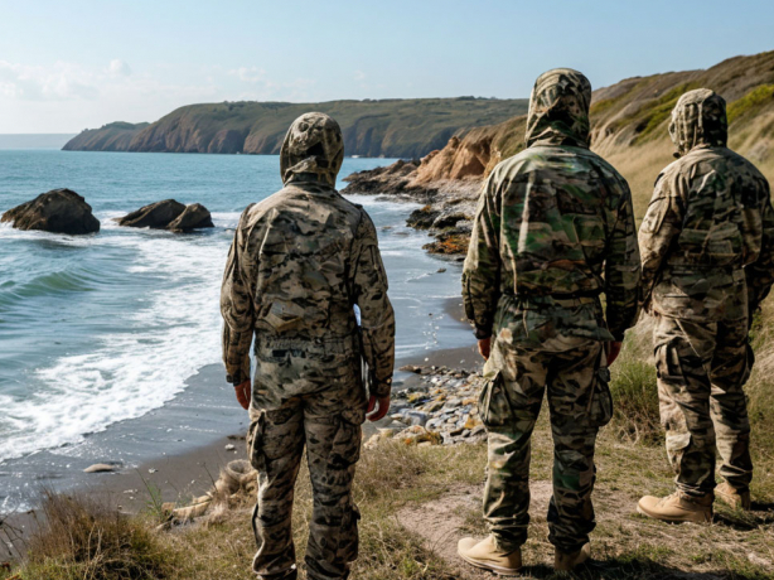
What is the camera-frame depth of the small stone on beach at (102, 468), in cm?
748.8
